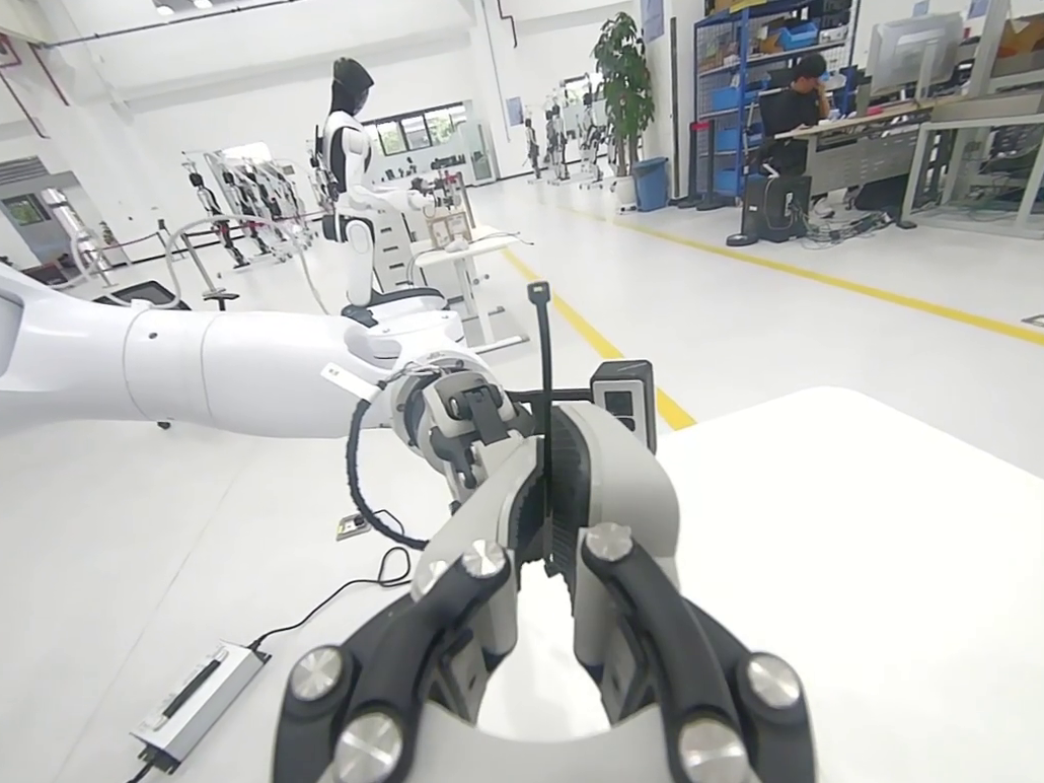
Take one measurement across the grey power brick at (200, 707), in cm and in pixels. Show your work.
Actual size ≈ 12.6 cm
Edge pixels: (179, 687), (215, 722)
Size in the image = √((215 - 179)² + (722 - 687)²) = 50 px
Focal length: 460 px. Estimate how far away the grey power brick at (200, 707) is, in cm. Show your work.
Distance = focal length × actual size / size in the image = 460 × 12.6 / 50 = 115.9 cm
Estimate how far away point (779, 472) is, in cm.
52.7
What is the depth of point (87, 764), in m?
1.072
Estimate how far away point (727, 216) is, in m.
4.351
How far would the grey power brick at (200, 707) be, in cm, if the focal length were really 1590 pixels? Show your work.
Distance = focal length × actual size / size in the image = 1590 × 12.6 / 50 = 400.7 cm
